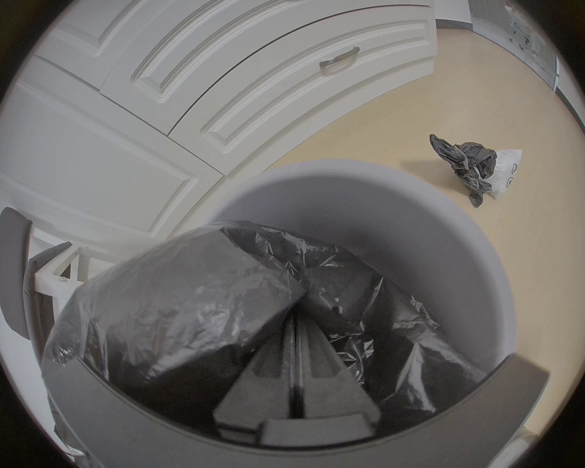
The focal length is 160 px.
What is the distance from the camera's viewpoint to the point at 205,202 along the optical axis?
45.2cm

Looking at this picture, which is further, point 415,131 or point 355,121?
point 355,121

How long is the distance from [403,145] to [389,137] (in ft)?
0.14

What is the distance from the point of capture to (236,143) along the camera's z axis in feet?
1.10

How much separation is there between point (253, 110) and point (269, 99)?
4.1 cm

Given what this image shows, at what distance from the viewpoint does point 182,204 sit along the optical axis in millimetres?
408

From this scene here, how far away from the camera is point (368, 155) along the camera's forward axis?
0.32m

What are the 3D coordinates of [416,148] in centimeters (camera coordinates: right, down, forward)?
(27.9, -19.3, 26.9)

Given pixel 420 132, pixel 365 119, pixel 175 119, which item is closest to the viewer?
pixel 175 119

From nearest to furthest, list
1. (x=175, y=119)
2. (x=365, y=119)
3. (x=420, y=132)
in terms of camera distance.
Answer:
(x=175, y=119)
(x=420, y=132)
(x=365, y=119)

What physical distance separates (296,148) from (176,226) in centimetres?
47.0

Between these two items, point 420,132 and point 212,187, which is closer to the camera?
point 420,132

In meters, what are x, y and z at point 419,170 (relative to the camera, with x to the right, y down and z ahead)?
(0.263, -0.132, 0.259)

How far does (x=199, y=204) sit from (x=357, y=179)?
49.9cm

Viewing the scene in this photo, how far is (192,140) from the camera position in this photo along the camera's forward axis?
0.28 meters

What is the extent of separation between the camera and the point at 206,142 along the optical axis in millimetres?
299

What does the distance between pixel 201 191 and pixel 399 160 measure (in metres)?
0.51

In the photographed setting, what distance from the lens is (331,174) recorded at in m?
0.08

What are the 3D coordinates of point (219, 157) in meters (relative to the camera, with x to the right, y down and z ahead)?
(-0.182, -0.190, 0.347)

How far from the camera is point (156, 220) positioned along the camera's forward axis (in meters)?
0.40

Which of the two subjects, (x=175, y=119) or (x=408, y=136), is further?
(x=408, y=136)

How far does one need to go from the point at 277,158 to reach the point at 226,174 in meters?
0.15
